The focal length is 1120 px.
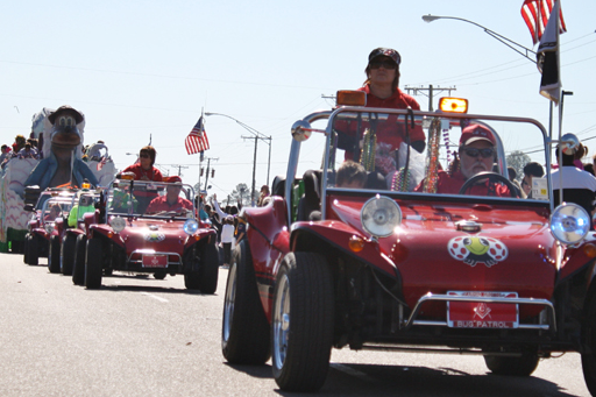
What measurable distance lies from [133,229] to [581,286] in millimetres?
11085

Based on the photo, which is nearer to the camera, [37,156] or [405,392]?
[405,392]

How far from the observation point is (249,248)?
7.38 m

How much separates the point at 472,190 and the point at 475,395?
1.44 m

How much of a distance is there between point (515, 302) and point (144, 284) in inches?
495

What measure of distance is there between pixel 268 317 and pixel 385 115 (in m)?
1.52

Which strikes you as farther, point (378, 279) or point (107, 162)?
point (107, 162)

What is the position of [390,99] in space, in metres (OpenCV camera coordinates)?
(0.67, -0.71, 8.08)

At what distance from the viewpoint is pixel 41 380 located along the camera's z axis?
6.20 meters

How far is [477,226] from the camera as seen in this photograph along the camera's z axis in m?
6.27

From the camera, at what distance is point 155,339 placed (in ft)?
28.6

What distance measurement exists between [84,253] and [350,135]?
10.1 metres

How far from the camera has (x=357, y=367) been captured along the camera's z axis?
25.2 ft

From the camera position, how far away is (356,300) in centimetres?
602

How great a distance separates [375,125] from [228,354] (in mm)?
1766

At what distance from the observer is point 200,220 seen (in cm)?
1748

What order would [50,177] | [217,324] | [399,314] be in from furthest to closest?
[50,177]
[217,324]
[399,314]

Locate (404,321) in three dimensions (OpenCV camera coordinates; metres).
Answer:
(0.55, 0.64, 5.82)

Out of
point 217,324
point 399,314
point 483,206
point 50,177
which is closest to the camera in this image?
point 399,314

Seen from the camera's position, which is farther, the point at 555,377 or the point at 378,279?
the point at 555,377

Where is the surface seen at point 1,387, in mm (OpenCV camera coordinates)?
(-1552, 988, 5901)

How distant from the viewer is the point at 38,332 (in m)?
8.91

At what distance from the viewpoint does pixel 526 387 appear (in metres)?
6.92
